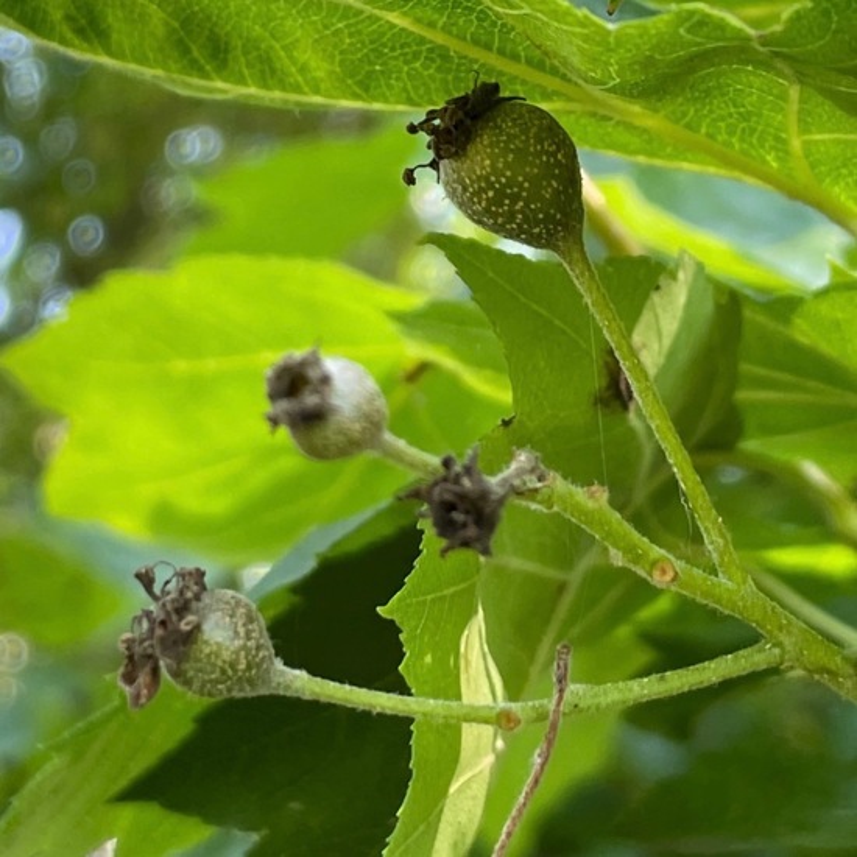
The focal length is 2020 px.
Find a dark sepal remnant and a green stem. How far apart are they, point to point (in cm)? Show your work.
Dark sepal remnant: at (454, 125), depth ≈ 11.9 cm
Green stem: at (532, 709), depth ≈ 11.4 cm
Gap across the image ≈ 3.4 cm
Depth gap = 11.9 − 11.4 = 0.5 cm
Distance = √(gap across the image² + depth gap²) = √(3.4² + 0.5²) = 3.4 cm
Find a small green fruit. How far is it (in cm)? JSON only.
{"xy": [507, 167], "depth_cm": 11.7}
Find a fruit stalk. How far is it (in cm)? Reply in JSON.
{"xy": [653, 409], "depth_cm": 11.6}
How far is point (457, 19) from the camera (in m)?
0.125
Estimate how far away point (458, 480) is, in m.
0.103
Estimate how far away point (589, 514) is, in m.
0.110
